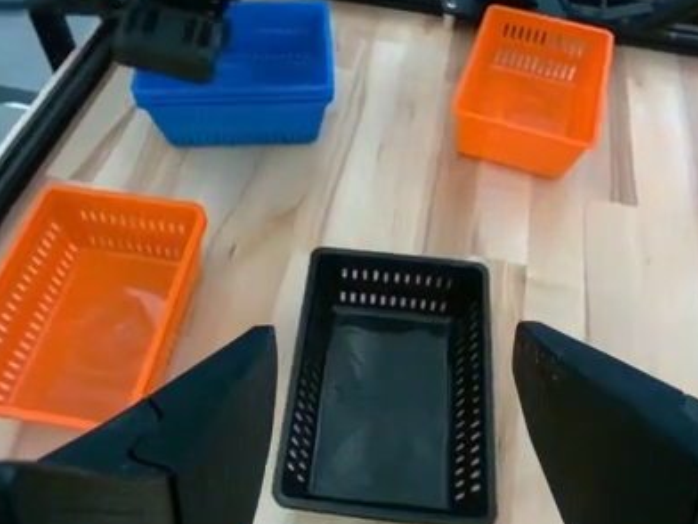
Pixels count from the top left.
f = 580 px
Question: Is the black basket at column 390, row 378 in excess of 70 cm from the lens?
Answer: no

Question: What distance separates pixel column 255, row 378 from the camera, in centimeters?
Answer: 8.8 cm

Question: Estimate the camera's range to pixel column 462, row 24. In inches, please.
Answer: 23.7 in

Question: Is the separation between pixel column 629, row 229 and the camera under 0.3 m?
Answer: no

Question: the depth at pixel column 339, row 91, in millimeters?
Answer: 537 mm

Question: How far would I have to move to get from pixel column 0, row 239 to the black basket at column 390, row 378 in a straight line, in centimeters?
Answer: 31.4 cm

